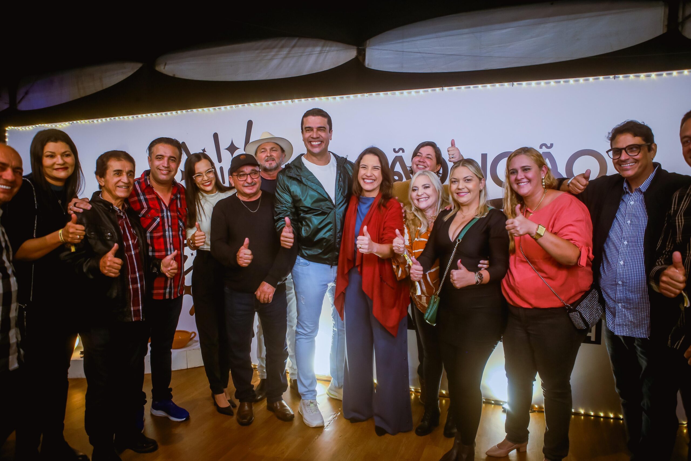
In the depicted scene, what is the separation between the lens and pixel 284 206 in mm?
2539

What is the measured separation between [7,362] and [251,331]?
4.38ft

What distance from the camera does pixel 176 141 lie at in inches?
107

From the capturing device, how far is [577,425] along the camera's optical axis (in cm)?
262

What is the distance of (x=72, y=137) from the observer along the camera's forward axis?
4.31 metres

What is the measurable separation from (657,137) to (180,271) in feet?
11.2

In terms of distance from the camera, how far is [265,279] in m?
2.51

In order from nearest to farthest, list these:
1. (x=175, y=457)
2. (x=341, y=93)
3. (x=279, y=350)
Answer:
1. (x=175, y=457)
2. (x=279, y=350)
3. (x=341, y=93)

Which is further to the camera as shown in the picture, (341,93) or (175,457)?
(341,93)

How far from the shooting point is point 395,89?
10.9 feet

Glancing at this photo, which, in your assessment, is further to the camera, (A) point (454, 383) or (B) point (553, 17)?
(B) point (553, 17)

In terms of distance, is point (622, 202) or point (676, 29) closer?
point (622, 202)

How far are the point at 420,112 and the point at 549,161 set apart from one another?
107 centimetres

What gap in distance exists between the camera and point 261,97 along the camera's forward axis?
3746 mm

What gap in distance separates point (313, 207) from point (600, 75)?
228 cm

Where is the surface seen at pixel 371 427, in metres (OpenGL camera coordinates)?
(0.18, -1.32, -2.55)

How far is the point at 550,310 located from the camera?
1896mm

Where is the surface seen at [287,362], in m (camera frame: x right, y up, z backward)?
(-0.53, -1.20, -3.46)

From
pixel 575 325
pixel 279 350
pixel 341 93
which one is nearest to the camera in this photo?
pixel 575 325

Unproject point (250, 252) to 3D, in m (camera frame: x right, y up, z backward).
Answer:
(-0.61, -0.14, -2.43)

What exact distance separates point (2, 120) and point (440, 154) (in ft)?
17.2

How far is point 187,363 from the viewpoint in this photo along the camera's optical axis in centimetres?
362

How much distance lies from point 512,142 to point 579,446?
6.92 ft
